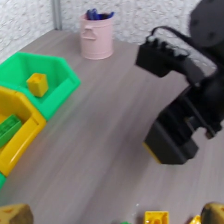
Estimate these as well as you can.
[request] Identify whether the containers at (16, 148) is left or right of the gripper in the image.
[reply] left
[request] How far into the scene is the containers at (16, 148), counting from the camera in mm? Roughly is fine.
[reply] ~272 millimetres
